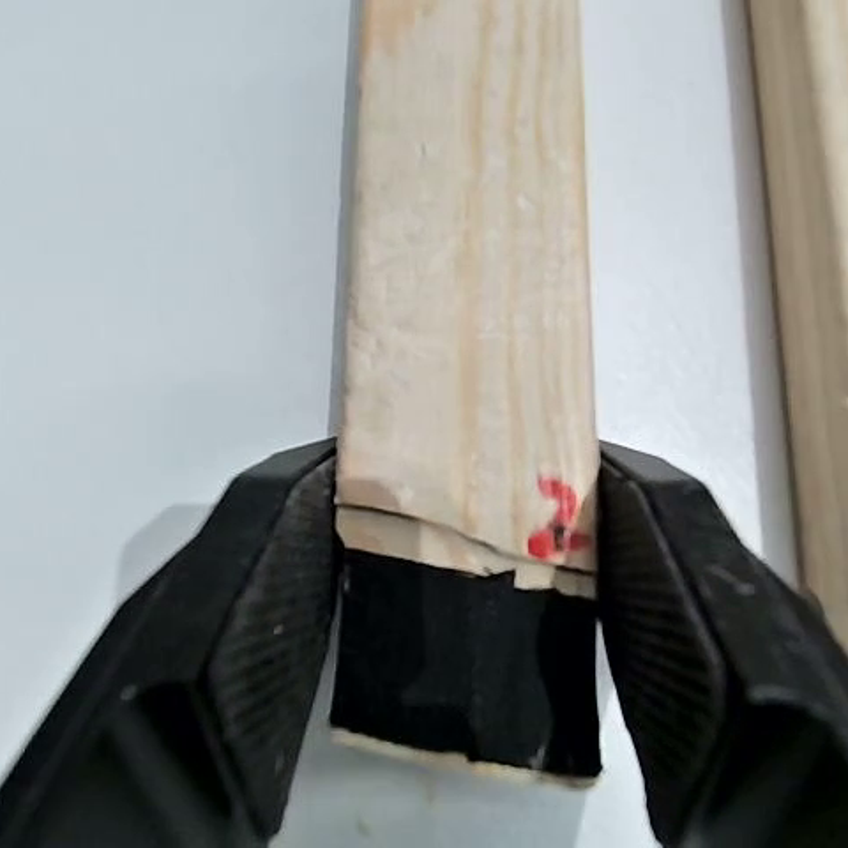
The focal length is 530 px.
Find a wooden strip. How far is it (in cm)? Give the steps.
Pixel: (469, 437)
Edge pixels: (350, 293), (587, 293)
Span in the image = 587 - 350 = 237 px
Actual span: about 4.0 cm
Depth = focal length * actual span / span in the image = 530 * 4.0 / 237 = 8.9 cm
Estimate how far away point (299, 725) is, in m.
0.074
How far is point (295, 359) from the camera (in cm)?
10.9
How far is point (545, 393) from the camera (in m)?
0.086
